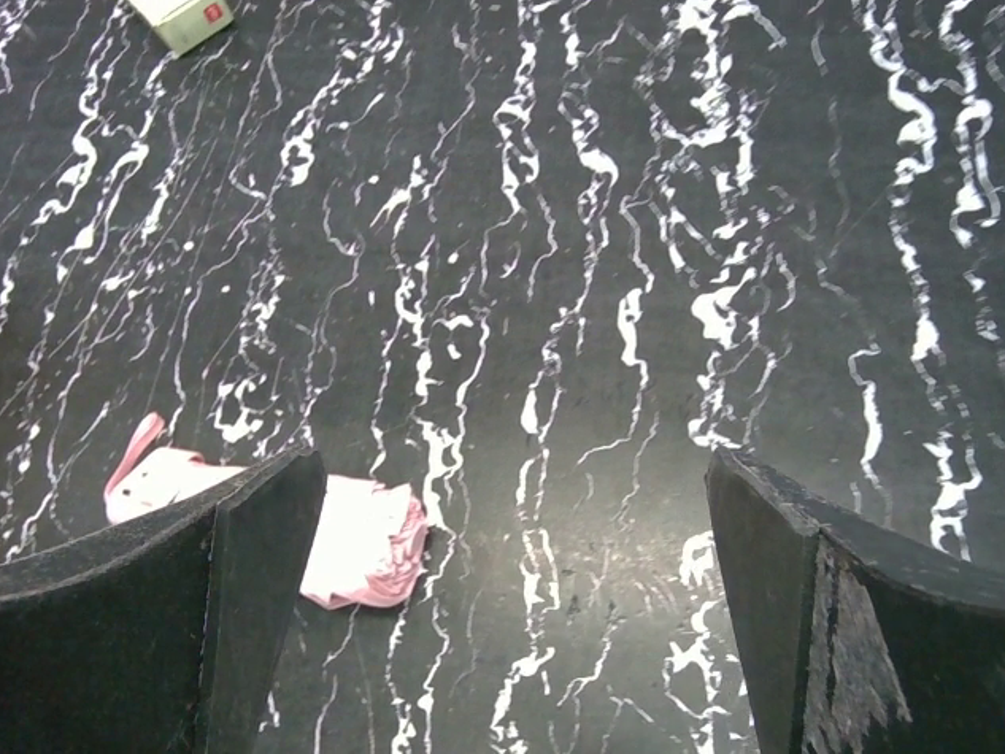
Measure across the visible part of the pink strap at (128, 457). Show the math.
Actual size ~ 5.2 cm
Edge pixels: (105, 489), (159, 417)
Apparent size = sqrt((159 - 105)**2 + (489 - 417)**2) = 90 px
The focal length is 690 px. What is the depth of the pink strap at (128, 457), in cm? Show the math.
Distance = focal length * actual size / apparent size = 690 * 5.2 / 90 = 39.9 cm
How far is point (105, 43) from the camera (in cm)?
55.8
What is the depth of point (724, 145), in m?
0.476
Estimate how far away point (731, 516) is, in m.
0.132
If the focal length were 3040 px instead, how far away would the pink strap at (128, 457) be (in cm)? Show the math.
Distance = focal length * actual size / apparent size = 3040 * 5.2 / 90 = 175.6 cm
